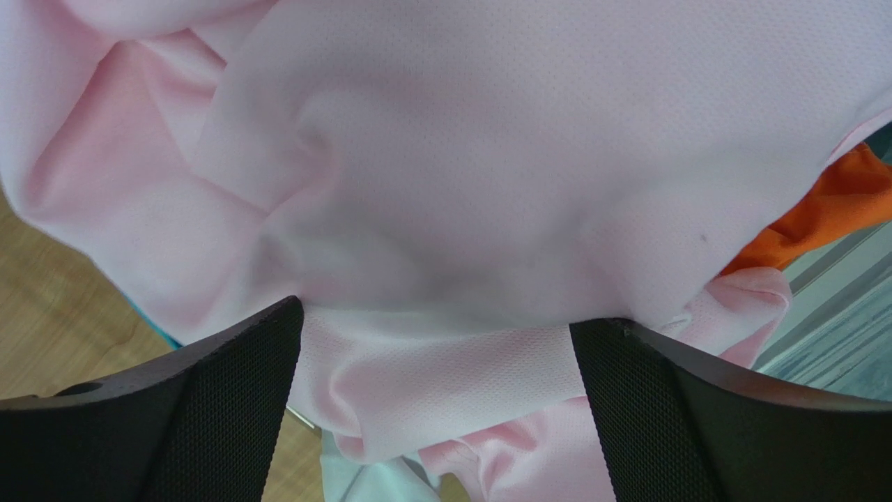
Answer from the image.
### For someone facing the lens head-on, which arm, right or left, could reach the orange shirt at (x=837, y=204) without crossing their body?
Left

### With x growing to the right, is centre_x minus the orange shirt at (x=837, y=204)'s x greater than zero?
No

